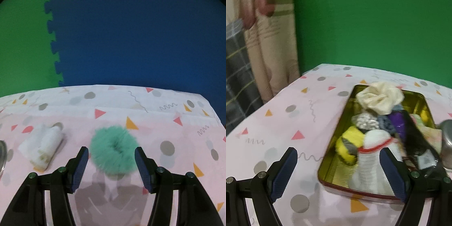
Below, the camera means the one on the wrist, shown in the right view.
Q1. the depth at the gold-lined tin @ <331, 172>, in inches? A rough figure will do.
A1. 7 inches

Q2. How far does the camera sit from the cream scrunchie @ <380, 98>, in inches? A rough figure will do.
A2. 8 inches

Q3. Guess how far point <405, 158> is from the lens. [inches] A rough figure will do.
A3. 6 inches

